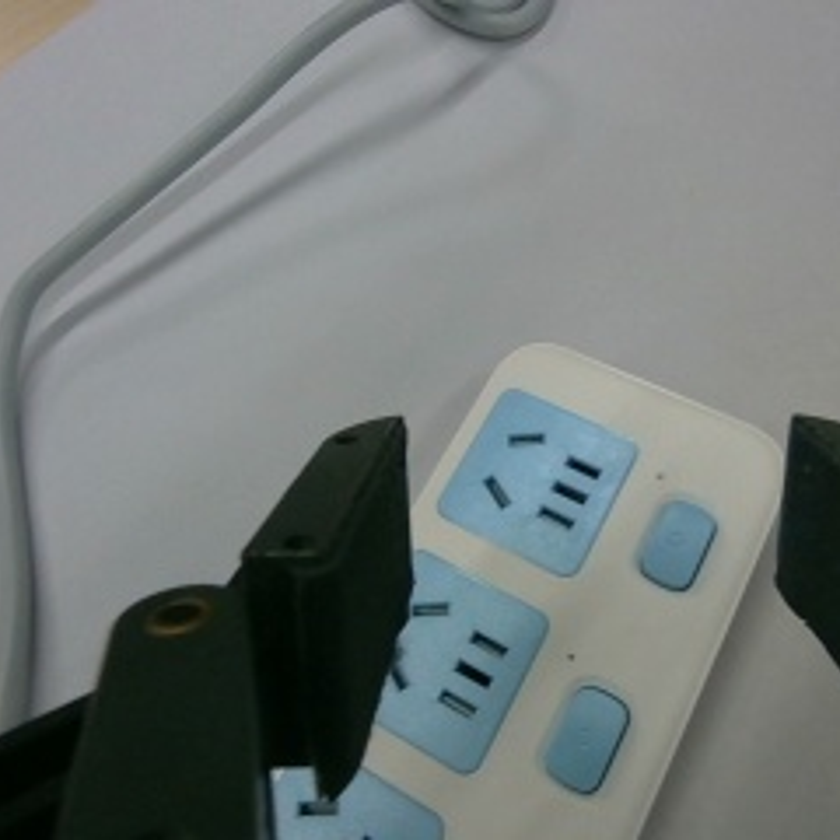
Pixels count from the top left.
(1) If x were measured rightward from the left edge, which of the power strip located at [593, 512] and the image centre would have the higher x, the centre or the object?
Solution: the object
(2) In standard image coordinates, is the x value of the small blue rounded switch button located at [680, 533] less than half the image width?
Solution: no
